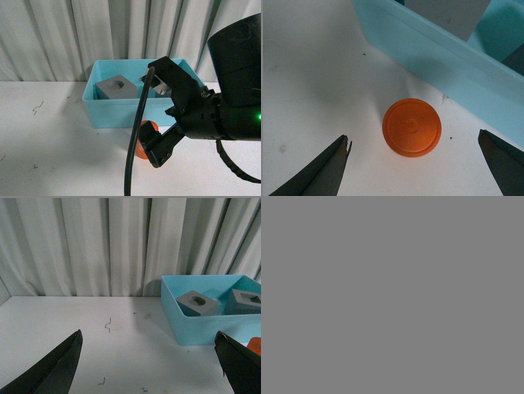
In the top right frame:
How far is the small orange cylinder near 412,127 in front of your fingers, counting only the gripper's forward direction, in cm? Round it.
2 centimeters.
